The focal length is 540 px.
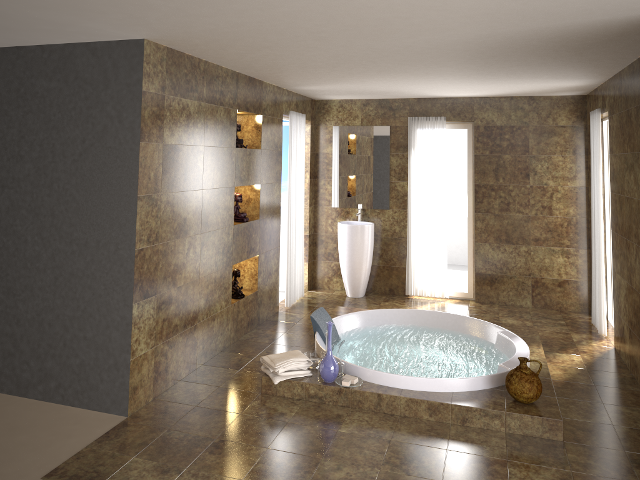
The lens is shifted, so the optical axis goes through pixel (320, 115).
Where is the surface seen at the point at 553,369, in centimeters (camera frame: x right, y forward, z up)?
(192, 444, -209)

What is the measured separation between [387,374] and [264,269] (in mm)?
2159

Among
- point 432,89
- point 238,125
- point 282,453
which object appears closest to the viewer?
point 282,453

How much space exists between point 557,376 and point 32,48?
4.79 m

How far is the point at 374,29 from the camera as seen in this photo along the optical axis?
334 centimetres

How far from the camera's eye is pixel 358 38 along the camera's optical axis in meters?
3.60

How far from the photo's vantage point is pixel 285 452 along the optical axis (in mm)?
3123

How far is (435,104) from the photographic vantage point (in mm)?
6860

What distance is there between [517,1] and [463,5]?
0.26 metres

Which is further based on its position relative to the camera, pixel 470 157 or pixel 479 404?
pixel 470 157

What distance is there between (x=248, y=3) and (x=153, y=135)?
1.45 meters

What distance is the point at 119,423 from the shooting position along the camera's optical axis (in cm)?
343

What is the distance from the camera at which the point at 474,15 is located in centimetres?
300

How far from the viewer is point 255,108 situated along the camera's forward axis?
547cm

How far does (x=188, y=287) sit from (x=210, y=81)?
1679 mm

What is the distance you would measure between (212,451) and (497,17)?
2.97 meters

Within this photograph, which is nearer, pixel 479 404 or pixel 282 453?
pixel 282 453

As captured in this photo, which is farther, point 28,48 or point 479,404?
point 28,48

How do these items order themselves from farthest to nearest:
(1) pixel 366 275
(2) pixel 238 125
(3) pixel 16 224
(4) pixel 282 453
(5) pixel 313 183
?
(5) pixel 313 183 → (1) pixel 366 275 → (2) pixel 238 125 → (3) pixel 16 224 → (4) pixel 282 453

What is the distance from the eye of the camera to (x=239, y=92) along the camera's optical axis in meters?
5.10

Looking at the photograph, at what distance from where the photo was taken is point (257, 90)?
18.1 feet

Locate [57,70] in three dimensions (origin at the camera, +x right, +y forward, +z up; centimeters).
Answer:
(-190, 392, 33)

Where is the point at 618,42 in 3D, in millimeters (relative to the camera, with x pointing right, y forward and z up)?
(1981, 3585, 488)
